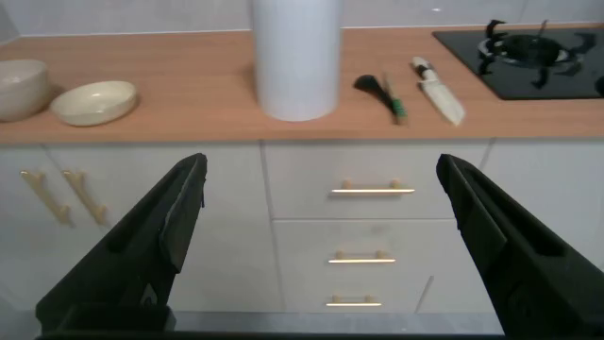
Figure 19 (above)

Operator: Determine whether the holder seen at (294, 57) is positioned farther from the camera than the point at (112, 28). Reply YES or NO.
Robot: NO
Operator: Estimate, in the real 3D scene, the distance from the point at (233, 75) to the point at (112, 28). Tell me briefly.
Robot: roughly 56.1 cm
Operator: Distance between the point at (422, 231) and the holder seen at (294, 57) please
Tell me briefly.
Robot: Somewhere around 45.3 cm.
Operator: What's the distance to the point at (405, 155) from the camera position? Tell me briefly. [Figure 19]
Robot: Roughly 52.4 cm.
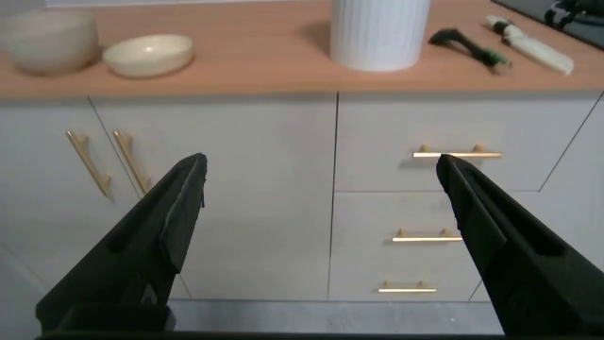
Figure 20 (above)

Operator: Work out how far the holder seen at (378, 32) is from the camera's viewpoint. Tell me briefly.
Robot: Roughly 40.9 cm.
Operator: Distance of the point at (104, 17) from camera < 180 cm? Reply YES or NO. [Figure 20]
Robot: YES
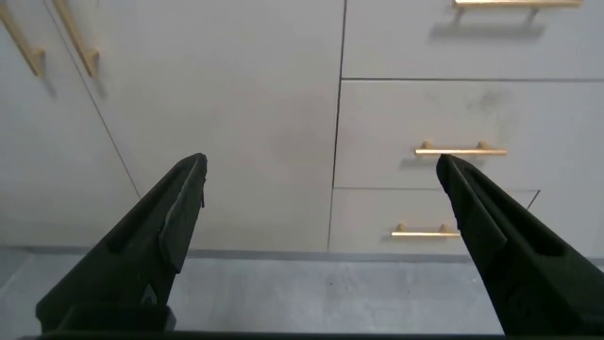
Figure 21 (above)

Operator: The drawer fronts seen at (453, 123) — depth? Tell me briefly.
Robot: 47.9 cm, roughly.
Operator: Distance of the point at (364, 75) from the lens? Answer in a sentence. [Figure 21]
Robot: I'd say 43.4 cm.
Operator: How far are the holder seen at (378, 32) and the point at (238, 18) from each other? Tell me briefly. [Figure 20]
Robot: 44.0 cm
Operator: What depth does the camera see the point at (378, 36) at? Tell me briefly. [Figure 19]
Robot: Looks like 82.1 cm.
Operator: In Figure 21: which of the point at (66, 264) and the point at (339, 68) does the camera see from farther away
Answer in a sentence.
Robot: The farther one is the point at (66, 264).
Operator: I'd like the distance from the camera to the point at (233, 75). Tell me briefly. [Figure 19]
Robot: About 65.9 cm.
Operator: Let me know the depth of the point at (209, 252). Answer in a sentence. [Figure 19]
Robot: The camera is 72.0 cm from the point at (209, 252).
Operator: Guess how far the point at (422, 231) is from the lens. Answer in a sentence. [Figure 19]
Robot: The camera is 65.9 cm from the point at (422, 231).
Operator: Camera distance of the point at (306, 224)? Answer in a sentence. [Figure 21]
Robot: It's 63.4 cm away.
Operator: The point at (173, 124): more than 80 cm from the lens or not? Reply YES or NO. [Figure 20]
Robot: NO
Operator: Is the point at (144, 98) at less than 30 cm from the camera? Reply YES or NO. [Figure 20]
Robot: NO
